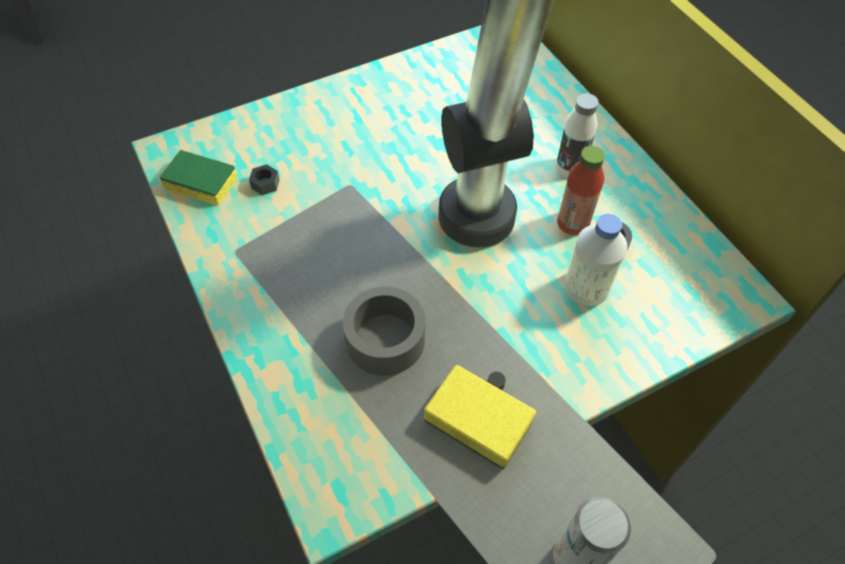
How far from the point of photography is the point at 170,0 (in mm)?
2447

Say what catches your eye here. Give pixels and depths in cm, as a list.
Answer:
- nut (262, 174): 109.1 cm

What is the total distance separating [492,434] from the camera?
0.841 metres

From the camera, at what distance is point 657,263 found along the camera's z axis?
101.9cm

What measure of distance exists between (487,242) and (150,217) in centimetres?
122.3

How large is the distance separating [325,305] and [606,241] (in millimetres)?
371

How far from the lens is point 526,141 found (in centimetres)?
89.5

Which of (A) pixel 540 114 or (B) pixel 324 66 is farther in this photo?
(B) pixel 324 66

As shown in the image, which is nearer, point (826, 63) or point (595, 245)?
point (595, 245)

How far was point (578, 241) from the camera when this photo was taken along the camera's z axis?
916mm

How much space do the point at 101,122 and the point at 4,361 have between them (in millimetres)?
778

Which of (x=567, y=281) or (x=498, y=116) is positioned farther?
(x=567, y=281)

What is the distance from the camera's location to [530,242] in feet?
3.401

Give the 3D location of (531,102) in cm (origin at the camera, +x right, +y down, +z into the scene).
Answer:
(17.8, -29.3, 119.6)

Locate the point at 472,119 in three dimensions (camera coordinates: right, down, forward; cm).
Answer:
(5.9, -19.1, 86.2)

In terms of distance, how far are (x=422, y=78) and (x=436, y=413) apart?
618 millimetres

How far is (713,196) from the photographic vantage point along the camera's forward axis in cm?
106.0

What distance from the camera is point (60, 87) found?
2.204 meters
